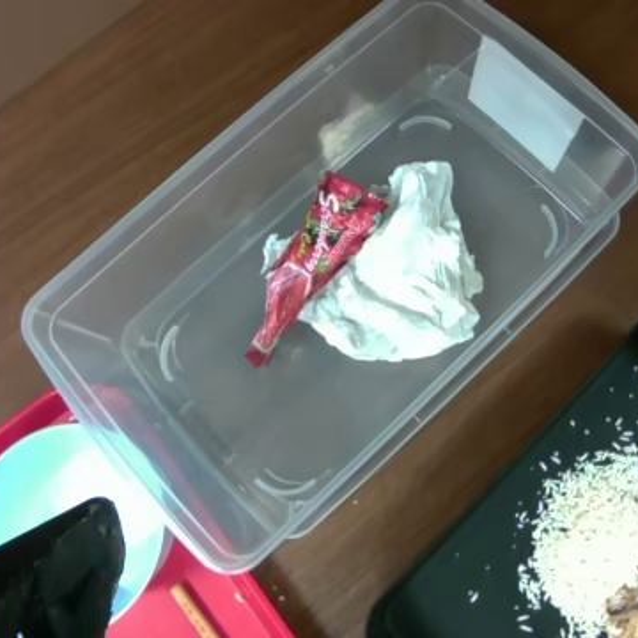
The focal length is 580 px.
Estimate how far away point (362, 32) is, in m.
0.346
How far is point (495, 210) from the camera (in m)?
0.419
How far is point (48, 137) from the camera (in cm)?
45.4
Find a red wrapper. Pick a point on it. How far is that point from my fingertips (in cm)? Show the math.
Where the fingertips would meet: pixel (395, 529), depth ≈ 9.5 cm
Red wrapper: pixel (344, 213), depth ≈ 38.0 cm
Forward = object depth - fingertip depth = 38.0 - 9.5 = 28.5 cm
Right of the fingertips ≈ -3.4 cm
Down from the fingertips ≈ -10.4 cm
Distance = sqrt(forward^2 + right^2 + down^2) = sqrt(28.5^2 + (-3.4)^2 + (-10.4)^2) = 30.5 cm
